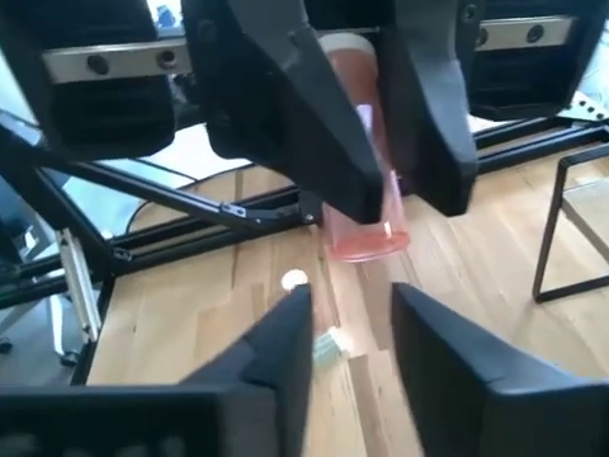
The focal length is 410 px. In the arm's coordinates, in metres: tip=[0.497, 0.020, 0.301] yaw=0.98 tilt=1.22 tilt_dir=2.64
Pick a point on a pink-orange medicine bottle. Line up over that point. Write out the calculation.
Pink-orange medicine bottle: at (357, 71)
Spot straight below the gripper: (359, 298)
Error right in the picture ≈ 0.011 m
Error up in the picture ≈ 0.051 m
Picture right, in the arm's axes = (cos(yaw), sin(yaw)) = (cos(0.98), sin(0.98)) = (0.557, 0.830)
Picture up, in the arm's axes = (-sin(yaw), cos(yaw)) = (-0.830, 0.557)
Move = error right × picture right + error up × picture up = 0.011 × (0.557, 0.830) + 0.051 × (-0.830, 0.557) = (-0.036, 0.038) m
Goal = tip + move = (0.497, 0.020) + (-0.036, 0.038) = (0.461, 0.058) m
Distance to move = √((-0.036)² + 0.038²) = 0.052 m
Lined up already (within 0.02 m)? 0.052 ≥ 0.02, so no
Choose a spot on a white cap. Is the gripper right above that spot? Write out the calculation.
White cap: at (334, 42)
Spot straight below the gripper: (359, 298)
Error right in the picture ≈ 0.006 m (measured in the arm's xy plane; from this camera angle, the point appears left of the landing spot)
Error up in the picture ≈ 0.054 m
Picture right, in the arm's axes = (cos(yaw), sin(yaw)) = (cos(0.98), sin(0.98)) = (0.557, 0.830)
Picture up, in the arm's axes = (-sin(yaw), cos(yaw)) = (-0.830, 0.557)
Move = error right × picture right + error up × picture up = 0.006 × (0.557, 0.830) + 0.054 × (-0.830, 0.557) = (-0.041, 0.035) m
Goal = tip + move = (0.497, 0.020) + (-0.041, 0.035) = (0.456, 0.055) m
Distance to move = √((-0.041)² + 0.035²) = 0.054 m
Lined up (within 0.02 m)? 0.054 ≥ 0.02, so no
